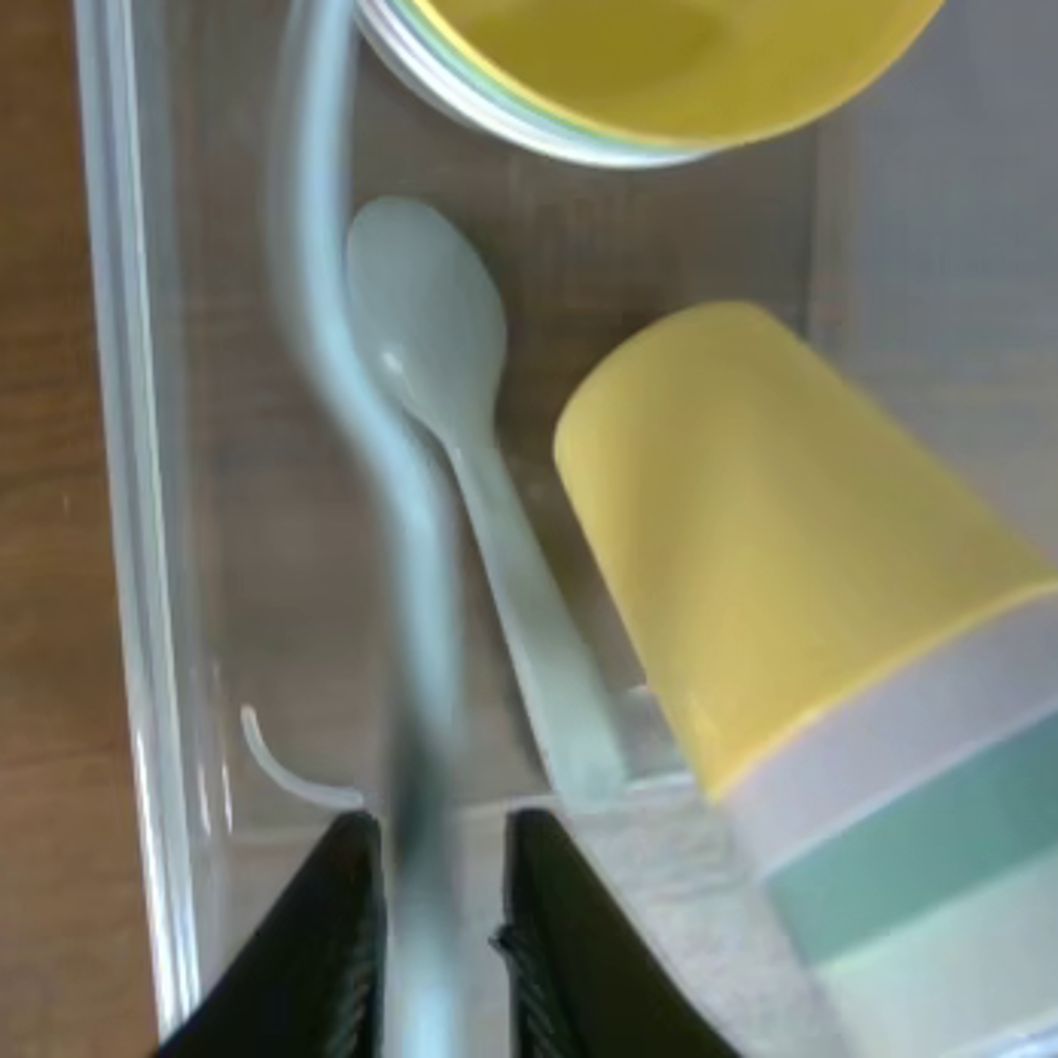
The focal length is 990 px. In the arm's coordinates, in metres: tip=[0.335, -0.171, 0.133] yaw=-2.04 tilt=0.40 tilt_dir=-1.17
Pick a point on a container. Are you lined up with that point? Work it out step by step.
Container: at (1004, 233)
Going straight down, the gripper lands at: (286, 562)
Gap right in the picture ≈ 0.197 m
Gap up in the picture ≈ 0.085 m
Picture right, in the arm's axes = (cos(yaw), sin(yaw)) = (cos(-2.04), sin(-2.04)) = (-0.452, -0.892)
Picture up, in the arm's axes = (-sin(yaw), cos(yaw)) = (0.892, -0.452)
Move = gap right × picture right + gap up × picture up = 0.197 × (-0.452, -0.892) + 0.085 × (0.892, -0.452) = (-0.013, -0.214) m
New position = tip + move = (0.335, -0.171) + (-0.013, -0.214) = (0.322, -0.385) m
Length of the move = √((-0.013)² + (-0.214)²) = 0.214 m
Lined up (within 0.02 m)? 0.214 ≥ 0.02, so no
